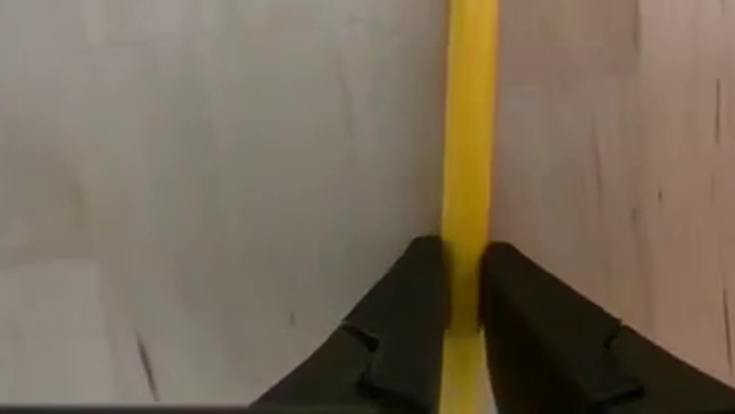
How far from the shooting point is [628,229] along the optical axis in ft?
0.346

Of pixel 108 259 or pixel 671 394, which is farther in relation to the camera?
pixel 108 259

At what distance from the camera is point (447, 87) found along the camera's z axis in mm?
99

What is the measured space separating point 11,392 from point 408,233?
0.064 metres

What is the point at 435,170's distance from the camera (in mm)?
102

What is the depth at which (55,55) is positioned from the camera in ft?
0.312

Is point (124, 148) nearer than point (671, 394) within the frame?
No

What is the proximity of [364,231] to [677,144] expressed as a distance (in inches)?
2.06

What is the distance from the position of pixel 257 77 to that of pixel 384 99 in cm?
1.9

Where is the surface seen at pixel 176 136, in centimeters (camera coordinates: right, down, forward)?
(-2.8, -1.1, 9.8)

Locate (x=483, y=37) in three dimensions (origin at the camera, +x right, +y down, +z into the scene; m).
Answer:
(0.017, -0.025, 0.095)

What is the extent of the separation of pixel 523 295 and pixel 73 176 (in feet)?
0.218

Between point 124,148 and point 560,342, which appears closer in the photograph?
point 560,342

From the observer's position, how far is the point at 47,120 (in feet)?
0.318

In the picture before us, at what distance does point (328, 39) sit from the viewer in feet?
0.318

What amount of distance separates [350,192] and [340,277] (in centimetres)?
1.3

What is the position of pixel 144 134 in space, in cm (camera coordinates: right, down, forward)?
(-3.3, -1.1, 9.8)

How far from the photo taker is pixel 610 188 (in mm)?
104

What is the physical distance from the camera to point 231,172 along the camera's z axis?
100mm

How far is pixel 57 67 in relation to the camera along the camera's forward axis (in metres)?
0.096
